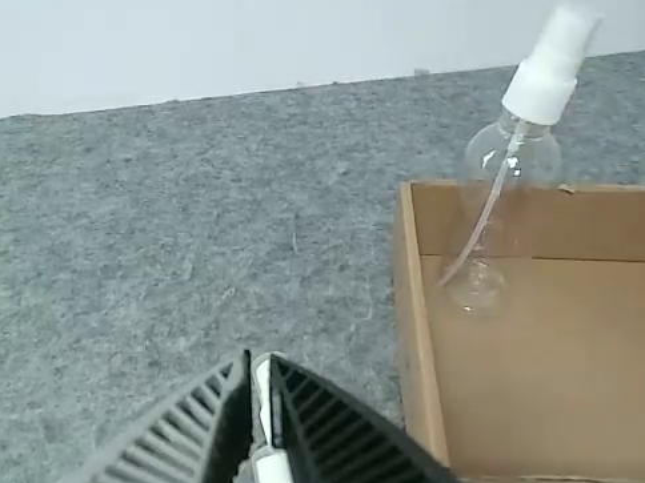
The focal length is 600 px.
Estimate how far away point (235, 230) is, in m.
0.390
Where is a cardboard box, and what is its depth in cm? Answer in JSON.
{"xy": [592, 398], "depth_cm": 29.8}
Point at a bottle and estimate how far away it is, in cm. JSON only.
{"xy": [492, 178], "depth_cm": 30.8}
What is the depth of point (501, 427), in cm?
29.1
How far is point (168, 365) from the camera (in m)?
0.315
